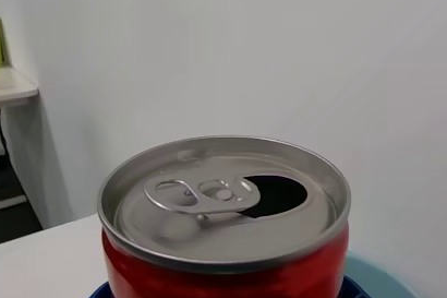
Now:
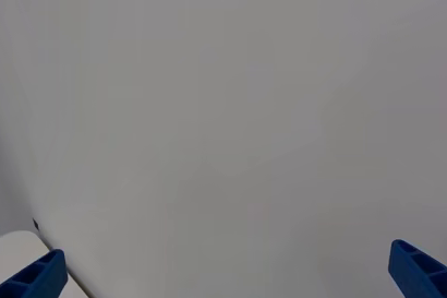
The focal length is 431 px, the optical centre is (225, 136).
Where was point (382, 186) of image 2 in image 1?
[408, 117]
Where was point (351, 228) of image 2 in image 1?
[389, 152]
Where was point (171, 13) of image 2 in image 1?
[267, 15]
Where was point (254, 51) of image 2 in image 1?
[326, 36]
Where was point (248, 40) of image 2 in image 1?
[321, 29]
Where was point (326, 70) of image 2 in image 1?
[373, 43]
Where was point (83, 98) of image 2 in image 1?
[187, 87]
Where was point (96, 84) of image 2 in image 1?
[200, 74]
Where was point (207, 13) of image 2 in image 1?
[294, 13]
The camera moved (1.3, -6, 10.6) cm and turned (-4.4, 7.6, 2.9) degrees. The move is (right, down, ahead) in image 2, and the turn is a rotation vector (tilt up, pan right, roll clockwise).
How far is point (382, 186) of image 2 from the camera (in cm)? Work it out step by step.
In image 1: (408, 117)
Lens distortion: small
Corrected for the turn = (408, 117) rotated by (4.4, -7.6, -2.9) degrees = (343, 78)
Disparity in y = 78 − 186 = -108 px
Pixels from centre = 78 − 136 = -58 px
Depth = (focal length × move down − pixels from centre × move ahead) / disparity = (431 × (-6) − (-58) × 10.6) / (-108) = (-2586 − (-614.8)) / (-108) = -1971.2 / (-108) = 18.3 cm
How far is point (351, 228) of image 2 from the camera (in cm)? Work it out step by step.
In image 1: (389, 152)
Lens distortion: small
Corrected for the turn = (389, 152) rotated by (4.4, -7.6, -2.9) degrees = (326, 112)
Disparity in y = 112 − 228 = -116 px
Pixels from centre = 112 − 136 = -24 px
Depth = (focal length × move down − pixels from centre × move ahead) / disparity = (431 × (-6) − (-24) × 10.6) / (-116) = (-2586 − (-254.4)) / (-116) = -2331.6 / (-116) = 20.1 cm
